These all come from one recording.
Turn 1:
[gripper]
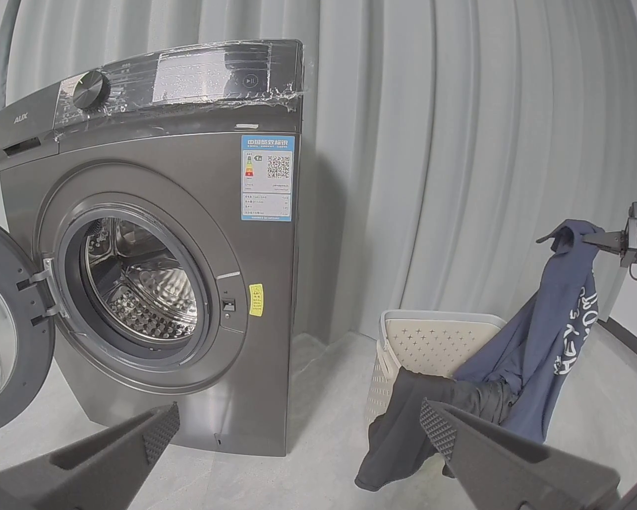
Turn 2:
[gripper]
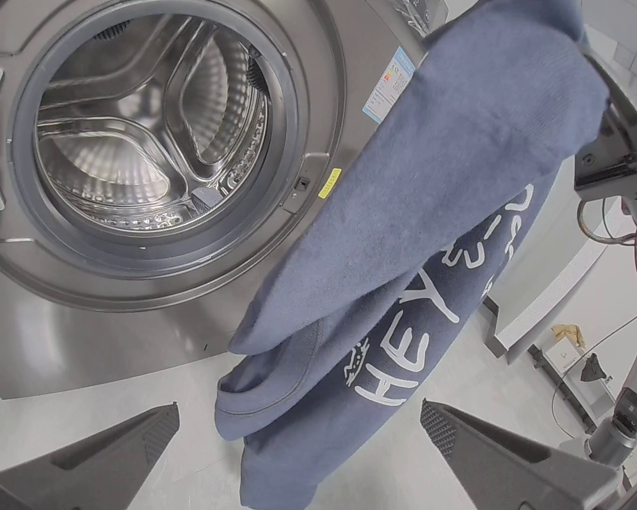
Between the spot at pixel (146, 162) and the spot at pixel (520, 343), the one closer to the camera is the spot at pixel (146, 162).
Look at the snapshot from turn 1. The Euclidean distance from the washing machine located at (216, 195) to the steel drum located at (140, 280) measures 0.540 meters.
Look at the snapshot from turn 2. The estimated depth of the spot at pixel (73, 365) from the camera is 0.284 meters.
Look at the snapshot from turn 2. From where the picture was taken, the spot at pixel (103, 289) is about 0.267 meters away.
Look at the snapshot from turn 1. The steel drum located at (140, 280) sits 0.660 meters from the camera.
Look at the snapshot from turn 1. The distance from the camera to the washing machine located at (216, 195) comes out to 0.323 meters.
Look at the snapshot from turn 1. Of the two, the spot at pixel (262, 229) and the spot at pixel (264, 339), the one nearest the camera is the spot at pixel (262, 229).
